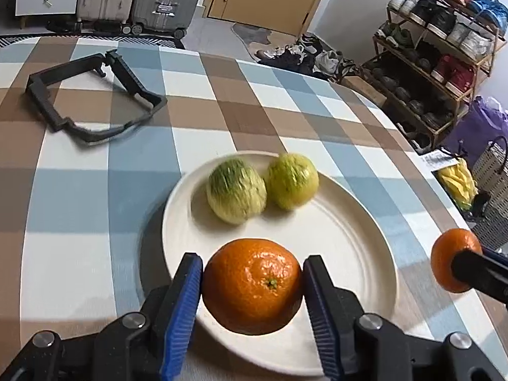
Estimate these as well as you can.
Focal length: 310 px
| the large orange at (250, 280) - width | 4 cm |
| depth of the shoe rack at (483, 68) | 120 cm |
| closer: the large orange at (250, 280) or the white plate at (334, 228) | the large orange |
